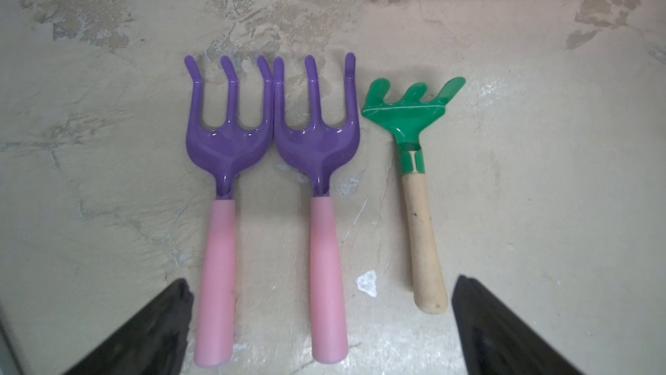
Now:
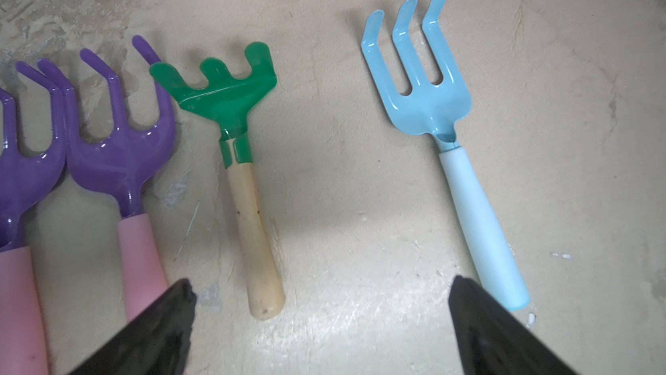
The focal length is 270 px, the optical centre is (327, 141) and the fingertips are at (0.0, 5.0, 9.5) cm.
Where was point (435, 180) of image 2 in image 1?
[582, 229]
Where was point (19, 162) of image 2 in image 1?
[236, 132]
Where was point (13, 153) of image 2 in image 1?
[233, 124]
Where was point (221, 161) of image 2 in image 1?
[391, 167]
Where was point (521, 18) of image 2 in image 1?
out of view
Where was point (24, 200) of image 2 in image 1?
[237, 164]
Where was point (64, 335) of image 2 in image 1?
[246, 281]
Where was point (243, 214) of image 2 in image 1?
[420, 217]
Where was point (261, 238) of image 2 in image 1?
[432, 241]
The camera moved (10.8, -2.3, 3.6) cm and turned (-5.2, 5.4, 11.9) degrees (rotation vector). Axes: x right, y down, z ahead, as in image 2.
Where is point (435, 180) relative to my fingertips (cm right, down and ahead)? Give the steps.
In image 1: (582, 229)
Lens distortion: small
Corrected for the turn = (582, 229) rotated by (5.2, -5.4, -11.9) degrees = (543, 151)
Disparity in x = 543 - 435 = 108 px
Pixels from centre = 543 - 327 = 216 px
Depth = (focal length * move right - pixels from centre * move ahead) / disparity = (270 * 10.8 - 216 * 3.6) / 108 = (2916 - 777.6) / 108 = 2138.4 / 108 = 19.8 cm
Right of the camera ≈ 7.9 cm
Down from the camera ≈ 2.7 cm
From the fingertips = (right, down, depth) - fingertips = (7.9, 2.7, 19.8) - (0.0, 5.0, 9.5) = (7.9, -2.3, 10.3) cm
Between the fingers? no
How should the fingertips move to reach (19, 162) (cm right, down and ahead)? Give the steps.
In image 1: (236, 132)
Lens distortion: small
Corrected for the turn = (236, 132) rotated by (5.2, -5.4, -11.9) degrees = (204, 129)
Disparity in x = 204 - 19 = 185 px
Pixels from centre = 204 - 327 = -123 px
Depth = (focal length * move right - pixels from centre * move ahead) / disparity = (270 * 10.8 - (-123) * 3.6) / 185 = (2916 - (-442.8)) / 185 = 3358.8 / 185 = 18.2 cm
Right of the camera = (x - centre x) * depth / focal length = (19 - 327) * 18.2 / 270 = -20.8 cm
Down from the camera = (y - centre y) * depth / focal length = (162 - 141) * 18.2 / 270 = 1.4 cm
From the fingertips = (right, down, depth) - fingertips = (-20.8, 1.4, 18.2) - (0.0, 5.0, 9.5) = (-20.8, -3.6, 8.7) cm
Between the fingers? no
